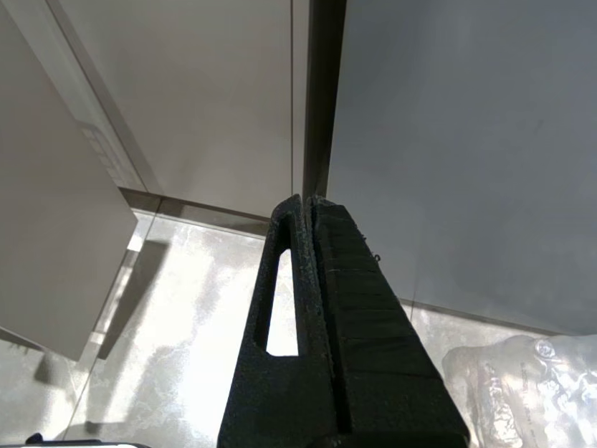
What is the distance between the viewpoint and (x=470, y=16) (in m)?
0.344

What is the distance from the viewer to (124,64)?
58.5 centimetres

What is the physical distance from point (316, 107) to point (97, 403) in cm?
62.2

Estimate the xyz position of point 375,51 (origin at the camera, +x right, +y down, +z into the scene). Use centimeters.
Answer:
(6.5, -14.4, 39.2)

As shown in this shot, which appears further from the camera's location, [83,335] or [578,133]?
[83,335]

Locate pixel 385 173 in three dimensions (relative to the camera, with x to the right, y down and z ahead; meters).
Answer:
(0.100, -0.057, 0.538)

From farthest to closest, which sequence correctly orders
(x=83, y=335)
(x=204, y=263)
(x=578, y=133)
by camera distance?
(x=204, y=263) → (x=83, y=335) → (x=578, y=133)

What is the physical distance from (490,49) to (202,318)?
0.655 metres

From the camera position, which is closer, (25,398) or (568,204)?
(568,204)

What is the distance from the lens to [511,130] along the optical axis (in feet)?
1.411

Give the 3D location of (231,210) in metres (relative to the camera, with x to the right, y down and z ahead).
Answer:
(-0.138, -0.026, 0.939)

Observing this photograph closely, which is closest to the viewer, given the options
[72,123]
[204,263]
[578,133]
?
[578,133]

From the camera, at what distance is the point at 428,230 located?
0.622 metres

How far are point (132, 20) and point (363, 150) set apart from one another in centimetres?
30.3

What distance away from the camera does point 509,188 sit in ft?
1.655

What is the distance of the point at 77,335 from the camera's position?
0.723m

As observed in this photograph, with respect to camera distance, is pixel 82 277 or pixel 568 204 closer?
pixel 568 204

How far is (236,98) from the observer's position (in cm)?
59.1

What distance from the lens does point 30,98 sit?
52.2 cm

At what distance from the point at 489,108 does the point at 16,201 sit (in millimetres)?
527

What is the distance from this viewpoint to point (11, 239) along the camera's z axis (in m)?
0.538

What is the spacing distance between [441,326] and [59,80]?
75.8cm

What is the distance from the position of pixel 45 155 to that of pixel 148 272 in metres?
0.356
